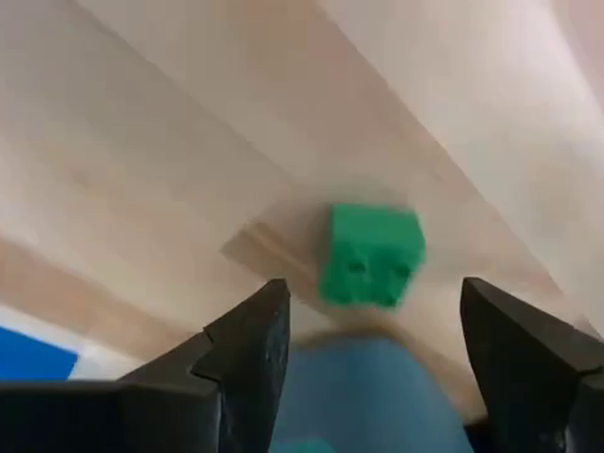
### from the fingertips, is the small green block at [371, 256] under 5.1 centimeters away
Yes.

